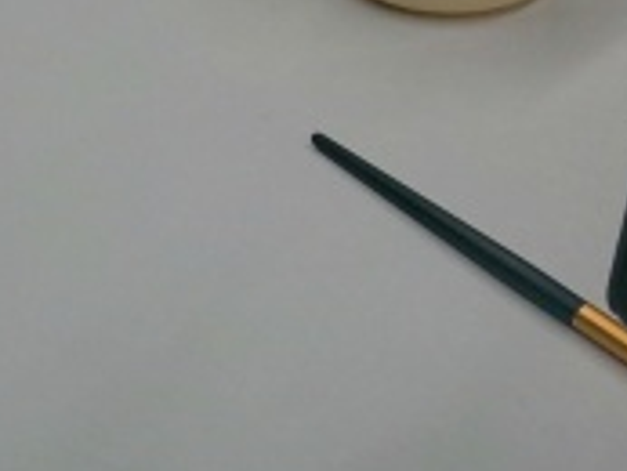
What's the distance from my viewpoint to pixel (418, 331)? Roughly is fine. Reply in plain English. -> I'd say 9 inches.
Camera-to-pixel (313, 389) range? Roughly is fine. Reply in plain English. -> Its depth is about 8 inches.
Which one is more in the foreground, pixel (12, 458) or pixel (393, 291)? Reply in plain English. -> Pretty sure it's pixel (12, 458).
